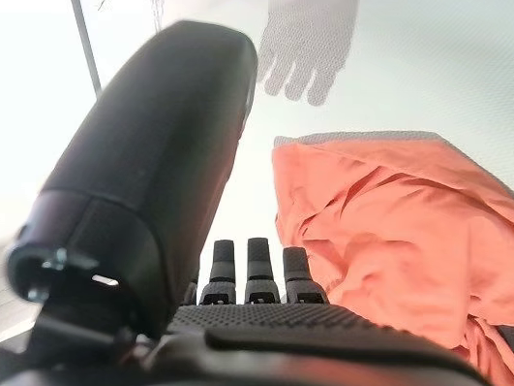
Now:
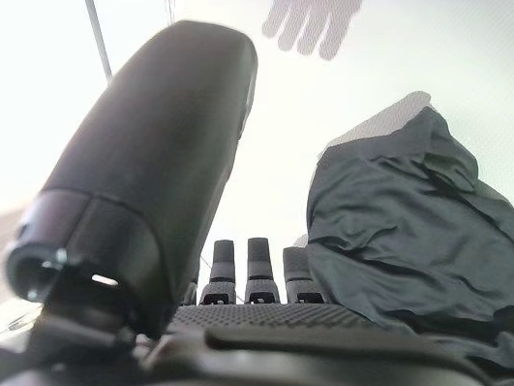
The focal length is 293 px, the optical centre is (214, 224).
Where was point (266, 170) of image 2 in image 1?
[256, 212]
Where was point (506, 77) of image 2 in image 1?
[506, 134]
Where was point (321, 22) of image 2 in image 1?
[308, 71]
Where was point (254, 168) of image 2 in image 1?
[243, 209]
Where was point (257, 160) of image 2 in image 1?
[246, 201]
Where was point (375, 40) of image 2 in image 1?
[363, 90]
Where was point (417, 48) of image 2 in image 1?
[408, 101]
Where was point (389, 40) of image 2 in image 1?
[378, 91]
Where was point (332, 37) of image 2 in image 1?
[319, 86]
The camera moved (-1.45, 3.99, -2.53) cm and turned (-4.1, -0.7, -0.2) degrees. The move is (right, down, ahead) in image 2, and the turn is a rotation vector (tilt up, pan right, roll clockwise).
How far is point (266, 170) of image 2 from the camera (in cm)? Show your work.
Same point in image 1: (256, 212)
Lens distortion: small
Without the rotation = (256, 212) rotated by (4.1, 0.7, 0.2) degrees = (260, 191)
Parallax in y = 191 - 170 = 21 px
Pixels from centre = 191 - 224 = -33 px
Depth = (focal length × move down - pixels from centre × move ahead) / parallax = (293 × 3.99 - (-33) × (-2.53)) / 21 = (1169.07 - 83.49) / 21 = 1085.58 / 21 = 51.7 cm
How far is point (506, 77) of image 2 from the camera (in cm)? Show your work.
Same point in image 1: (506, 134)
Lens distortion: small
Without the rotation = (506, 134) rotated by (4.1, 0.7, 0.2) degrees = (521, 110)
Parallax in y = 110 - 77 = 33 px
Pixels from centre = 110 - 224 = -114 px
Depth = (focal length × move down - pixels from centre × move ahead) / parallax = (293 × 3.99 - (-114) × (-2.53)) / 33 = (1169.07 - 288.42) / 33 = 880.65 / 33 = 26.7 cm
